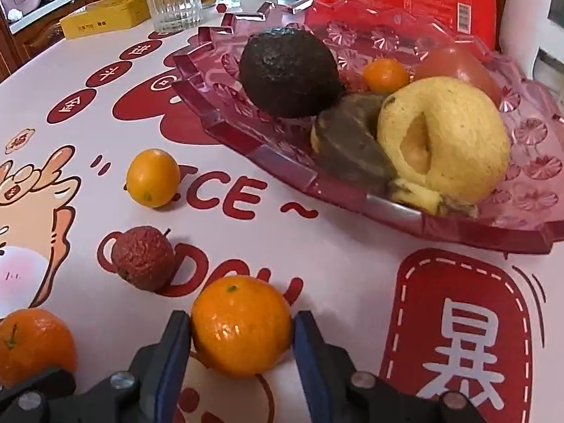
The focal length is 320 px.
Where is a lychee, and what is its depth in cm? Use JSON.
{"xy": [141, 260], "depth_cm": 13.9}
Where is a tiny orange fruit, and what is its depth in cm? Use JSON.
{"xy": [385, 74], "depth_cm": 20.1}
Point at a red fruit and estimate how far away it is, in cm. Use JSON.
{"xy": [455, 70], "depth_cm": 15.9}
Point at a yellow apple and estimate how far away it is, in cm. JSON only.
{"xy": [444, 142], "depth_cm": 11.0}
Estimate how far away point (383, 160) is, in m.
0.134
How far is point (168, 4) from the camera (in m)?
0.350
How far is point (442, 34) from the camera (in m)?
0.203
